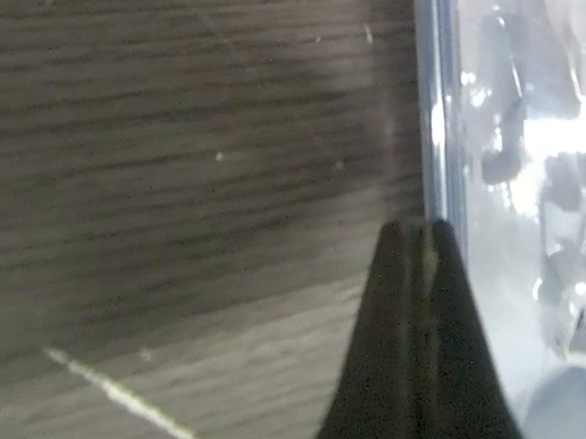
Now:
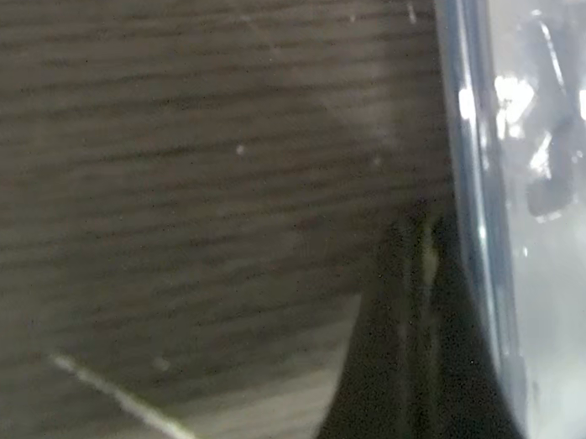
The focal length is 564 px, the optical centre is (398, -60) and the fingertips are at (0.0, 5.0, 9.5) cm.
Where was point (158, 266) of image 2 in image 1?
[144, 264]
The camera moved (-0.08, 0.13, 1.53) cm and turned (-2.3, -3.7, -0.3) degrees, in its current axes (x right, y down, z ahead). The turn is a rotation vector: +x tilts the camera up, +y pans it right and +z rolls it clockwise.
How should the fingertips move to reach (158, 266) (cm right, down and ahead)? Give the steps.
Match in image 1: (144, 264)
Lens distortion: small
Without the rotation = (144, 264) rotated by (2.3, 3.7, 0.3) degrees = (190, 225)
Parallax in y = 225 - 266 = -41 px
Pixels from centre = 225 - (-60) = 285 px
Depth = (focal length * move down - pixels from centre * move ahead) / parallax = (564 * 0.13 - 285 * 1.53) / (-41) = (73.32 - 436.05) / (-41) = -362.73 / (-41) = 8.8 cm
Right of the camera ≈ -3.8 cm
Down from the camera ≈ 4.8 cm
From the fingertips = (right, down, depth) - fingertips = (-3.8, 4.8, 8.8) - (0.0, 5.0, 9.5) = (-3.8, -0.2, -0.7) cm
If I closed now, would that point be between the fingertips? maybe
